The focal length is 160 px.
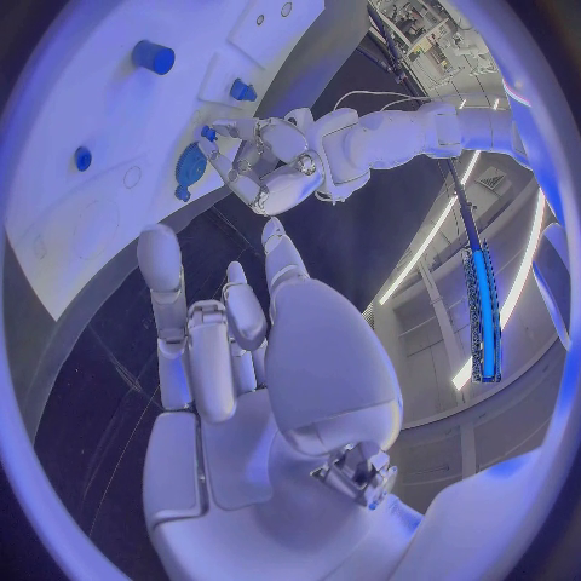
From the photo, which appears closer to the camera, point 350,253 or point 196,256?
point 196,256

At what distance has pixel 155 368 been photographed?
0.541m

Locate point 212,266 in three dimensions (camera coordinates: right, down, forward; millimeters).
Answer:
(-405, -103, 864)

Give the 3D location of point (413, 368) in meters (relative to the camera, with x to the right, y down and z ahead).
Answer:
(1.899, 0.932, 1.870)

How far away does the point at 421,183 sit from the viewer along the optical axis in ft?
2.534

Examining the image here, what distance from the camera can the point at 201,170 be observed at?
8.46 inches

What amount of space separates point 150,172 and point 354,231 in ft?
3.453

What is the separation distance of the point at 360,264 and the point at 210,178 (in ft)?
3.400

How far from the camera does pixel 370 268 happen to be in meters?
1.072

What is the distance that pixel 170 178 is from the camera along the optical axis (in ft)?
0.604

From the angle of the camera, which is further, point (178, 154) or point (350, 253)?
point (350, 253)

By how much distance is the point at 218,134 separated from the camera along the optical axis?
0.217m

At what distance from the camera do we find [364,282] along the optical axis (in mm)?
1128

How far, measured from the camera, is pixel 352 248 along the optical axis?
102.8 centimetres

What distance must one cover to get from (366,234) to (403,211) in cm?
30.5

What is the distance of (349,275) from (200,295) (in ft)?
3.141

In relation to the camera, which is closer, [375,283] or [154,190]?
[154,190]

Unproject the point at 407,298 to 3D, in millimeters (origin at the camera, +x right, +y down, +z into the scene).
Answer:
(2125, 120, 2371)

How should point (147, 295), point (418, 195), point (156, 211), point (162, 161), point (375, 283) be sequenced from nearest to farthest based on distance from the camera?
point (162, 161) < point (156, 211) < point (147, 295) < point (418, 195) < point (375, 283)

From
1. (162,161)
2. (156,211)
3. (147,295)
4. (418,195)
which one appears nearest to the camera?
(162,161)

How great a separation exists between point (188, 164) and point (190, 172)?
12mm

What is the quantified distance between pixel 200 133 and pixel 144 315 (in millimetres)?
706

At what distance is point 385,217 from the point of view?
0.910 meters
